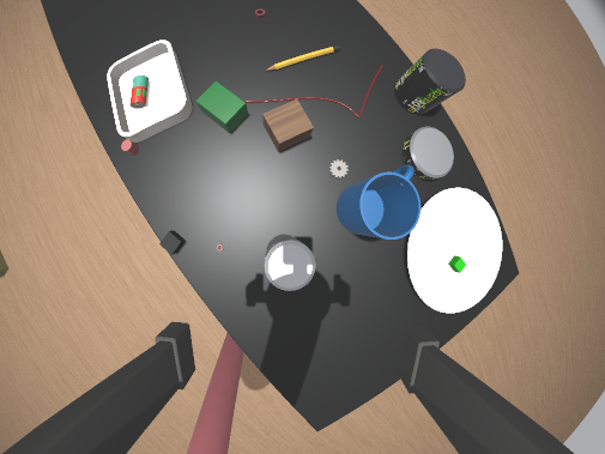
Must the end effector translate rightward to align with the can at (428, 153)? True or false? true
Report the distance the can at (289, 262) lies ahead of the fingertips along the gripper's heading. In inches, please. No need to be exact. 7 inches ahead.
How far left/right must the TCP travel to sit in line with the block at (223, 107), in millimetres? 102 millimetres to the left, approximately.
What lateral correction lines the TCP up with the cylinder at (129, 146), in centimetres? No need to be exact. It comes to 25 centimetres to the left.
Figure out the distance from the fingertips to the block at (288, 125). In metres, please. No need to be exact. roughly 0.32 metres
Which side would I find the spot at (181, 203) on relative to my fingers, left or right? Hmm, left.
